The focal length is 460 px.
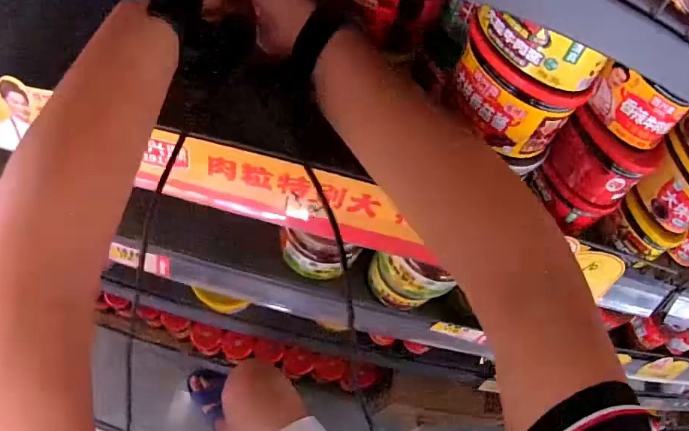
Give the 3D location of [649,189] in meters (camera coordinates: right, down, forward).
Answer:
(0.293, -0.019, 0.368)

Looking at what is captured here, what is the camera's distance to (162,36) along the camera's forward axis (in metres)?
0.267

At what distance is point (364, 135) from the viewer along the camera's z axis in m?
0.326

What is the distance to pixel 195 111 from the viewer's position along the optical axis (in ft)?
1.048

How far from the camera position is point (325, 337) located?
34.13 inches

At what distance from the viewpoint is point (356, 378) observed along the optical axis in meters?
0.919

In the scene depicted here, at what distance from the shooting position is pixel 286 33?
320 mm

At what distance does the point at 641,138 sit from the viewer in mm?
312

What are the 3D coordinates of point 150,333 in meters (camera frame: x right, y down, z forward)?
(-0.420, 0.268, 0.937)

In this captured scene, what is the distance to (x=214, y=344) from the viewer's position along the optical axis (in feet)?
3.041

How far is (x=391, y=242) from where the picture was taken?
39.5 centimetres

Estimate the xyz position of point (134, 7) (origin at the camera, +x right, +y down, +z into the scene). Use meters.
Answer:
(-0.130, -0.134, 0.252)
